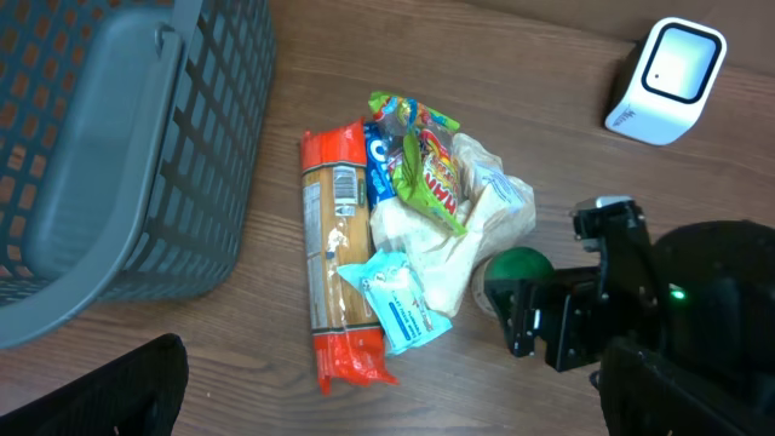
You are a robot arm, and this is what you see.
**Question:** Which half of the photo would you search to find the part of the grey basket at column 158, row 89, right or left?
**Answer:** Left

**Question:** If this photo were flipped horizontally, which side would the grey basket at column 158, row 89 be on, left or right?
**Answer:** Right

